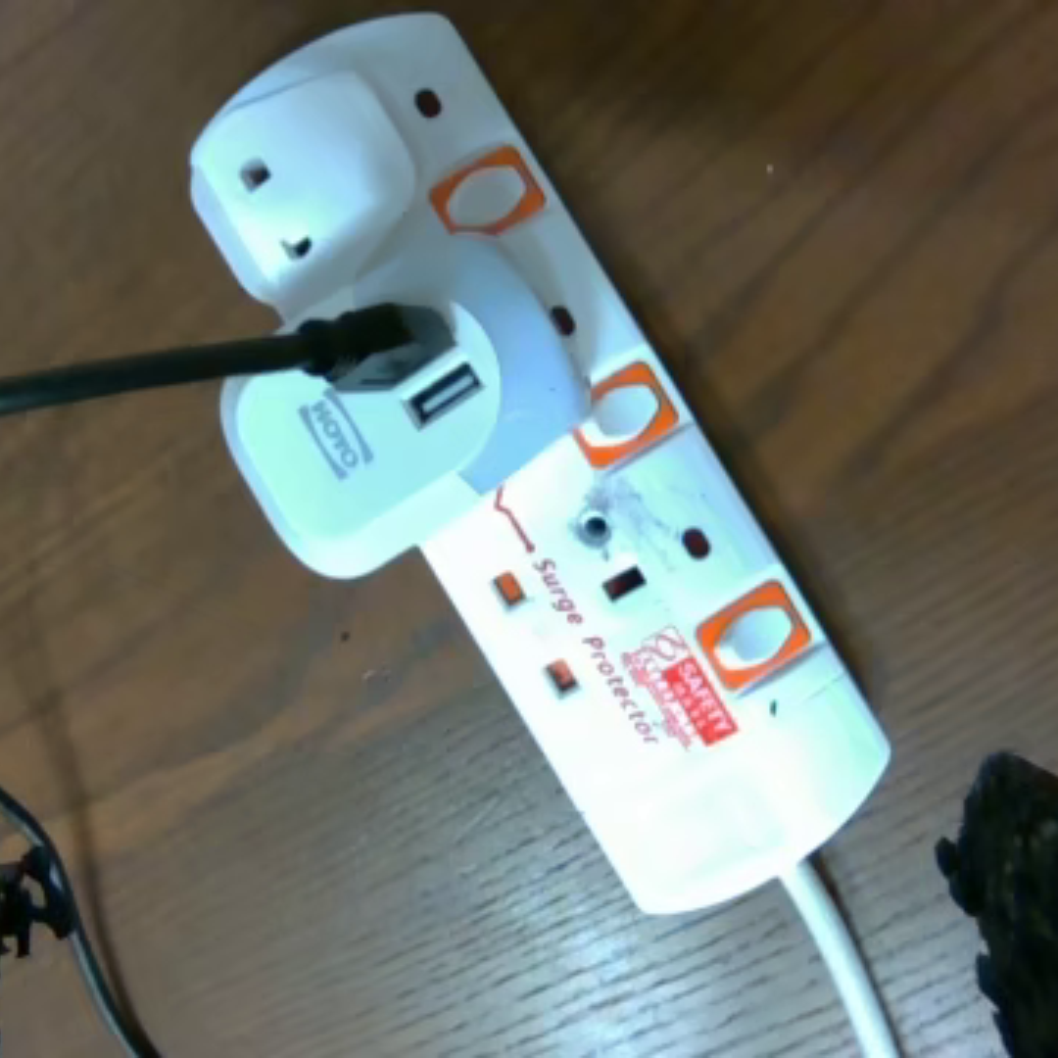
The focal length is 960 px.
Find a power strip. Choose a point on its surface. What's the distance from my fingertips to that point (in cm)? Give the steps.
Where the fingertips would meet: pixel (438, 874), depth: about 9.5 cm
Power strip: pixel (621, 589), depth: about 20.8 cm
Ahead = object depth - fingertip depth = 20.8 - 9.5 = 11.3 cm
Right of the fingertips: about 4.0 cm
Down from the fingertips: about -2.1 cm
Total distance = sqrt(ahead^2 + right^2 + down^2) = sqrt(11.3^2 + 4.0^2 + (-2.1)^2) = 12.2 cm
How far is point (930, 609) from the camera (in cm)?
21.6
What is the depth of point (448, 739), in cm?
24.9
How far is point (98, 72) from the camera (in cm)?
25.1
